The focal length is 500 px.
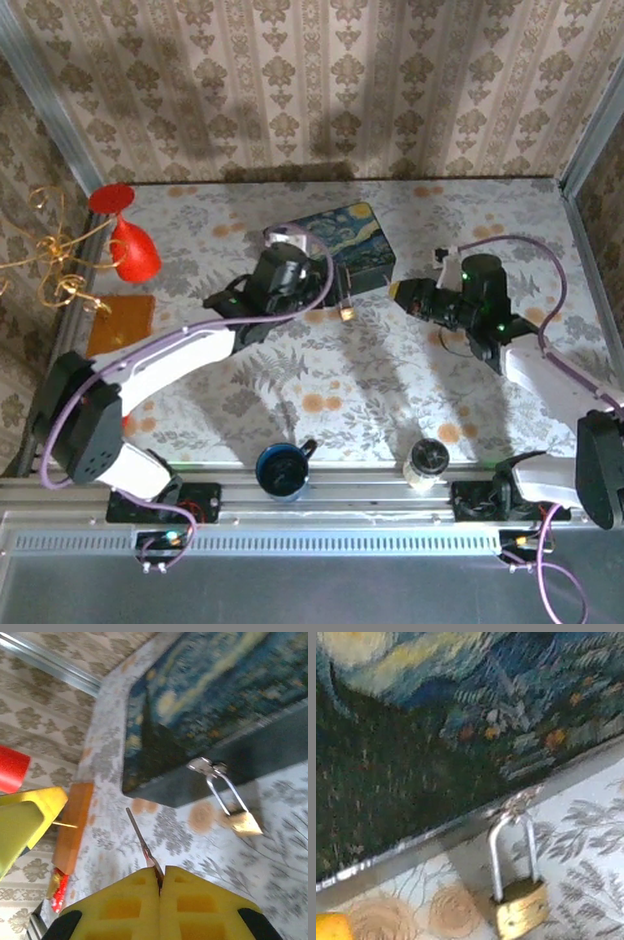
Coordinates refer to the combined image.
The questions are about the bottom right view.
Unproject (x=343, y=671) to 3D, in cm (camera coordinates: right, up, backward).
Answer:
(-4.9, 4.6, -20.8)

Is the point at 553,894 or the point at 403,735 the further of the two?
the point at 553,894

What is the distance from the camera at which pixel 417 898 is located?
0.269 m

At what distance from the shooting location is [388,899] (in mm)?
266

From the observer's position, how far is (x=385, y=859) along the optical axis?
188 mm

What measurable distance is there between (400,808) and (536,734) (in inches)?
2.64

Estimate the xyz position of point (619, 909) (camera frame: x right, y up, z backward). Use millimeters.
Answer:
(88, -73, -291)

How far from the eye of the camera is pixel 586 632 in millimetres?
246

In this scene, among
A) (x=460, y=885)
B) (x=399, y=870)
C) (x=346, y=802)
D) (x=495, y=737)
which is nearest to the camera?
(x=346, y=802)

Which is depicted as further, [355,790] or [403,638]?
[403,638]

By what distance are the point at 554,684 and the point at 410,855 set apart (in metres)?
0.100

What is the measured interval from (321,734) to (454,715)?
0.169 feet

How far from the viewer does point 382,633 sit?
8.57 inches

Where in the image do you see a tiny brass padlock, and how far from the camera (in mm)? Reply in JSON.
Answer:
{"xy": [513, 902], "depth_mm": 252}

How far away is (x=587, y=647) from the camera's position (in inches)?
9.56

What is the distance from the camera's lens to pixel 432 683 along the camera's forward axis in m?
0.215

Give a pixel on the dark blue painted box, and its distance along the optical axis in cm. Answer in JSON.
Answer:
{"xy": [374, 659], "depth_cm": 21.3}

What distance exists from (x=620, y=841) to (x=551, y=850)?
0.048 m

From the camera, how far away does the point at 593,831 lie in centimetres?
30.5
